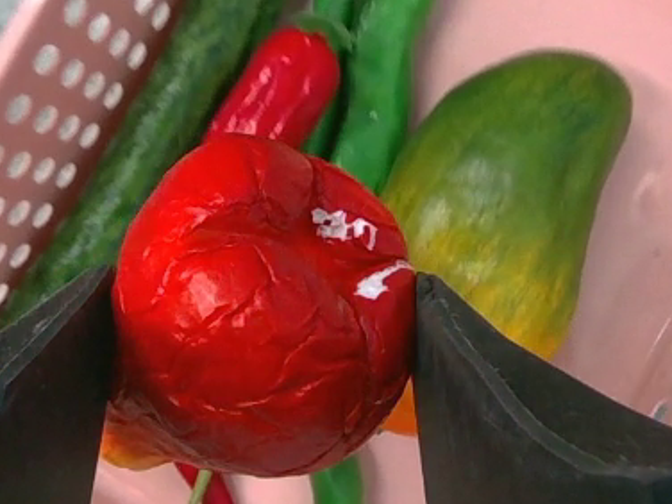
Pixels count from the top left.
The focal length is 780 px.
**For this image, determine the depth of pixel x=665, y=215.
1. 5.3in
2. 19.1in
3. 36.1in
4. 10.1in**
4

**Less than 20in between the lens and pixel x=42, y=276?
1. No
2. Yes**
2

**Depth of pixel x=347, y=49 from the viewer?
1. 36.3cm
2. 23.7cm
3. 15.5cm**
2

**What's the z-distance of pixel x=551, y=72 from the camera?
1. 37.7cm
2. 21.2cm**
2

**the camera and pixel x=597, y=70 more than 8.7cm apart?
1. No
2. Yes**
2

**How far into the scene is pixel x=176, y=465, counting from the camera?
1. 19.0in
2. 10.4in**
2

